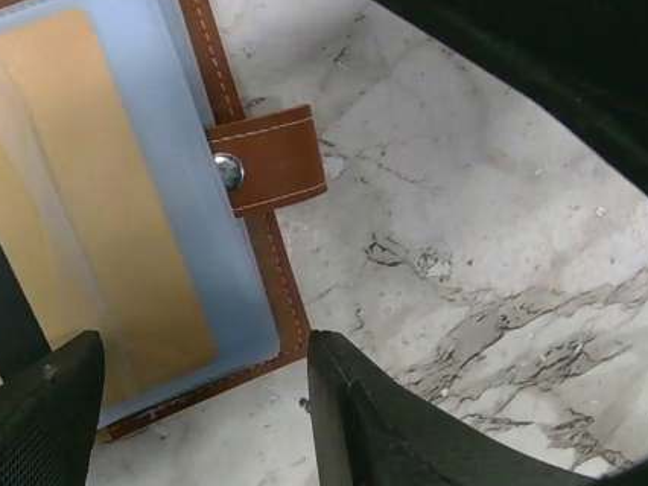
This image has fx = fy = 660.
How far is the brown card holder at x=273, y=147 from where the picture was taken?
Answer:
Around 0.153 meters
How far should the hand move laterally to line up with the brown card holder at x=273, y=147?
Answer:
Right 0.016 meters
